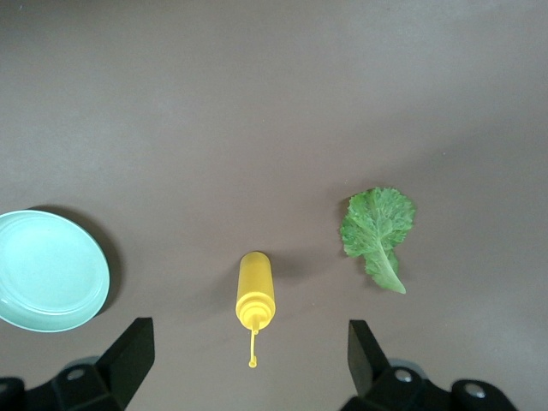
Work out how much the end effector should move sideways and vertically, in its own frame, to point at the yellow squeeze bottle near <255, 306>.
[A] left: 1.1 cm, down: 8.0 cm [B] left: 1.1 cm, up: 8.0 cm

[A]

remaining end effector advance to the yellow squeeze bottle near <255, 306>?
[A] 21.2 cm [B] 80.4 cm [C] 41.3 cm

[A]

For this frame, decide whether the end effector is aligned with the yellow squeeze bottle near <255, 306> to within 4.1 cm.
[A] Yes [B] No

[B]

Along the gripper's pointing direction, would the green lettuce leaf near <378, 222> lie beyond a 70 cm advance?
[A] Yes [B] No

[B]

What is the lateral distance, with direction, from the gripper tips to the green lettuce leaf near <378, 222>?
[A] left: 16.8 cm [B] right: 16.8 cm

[B]

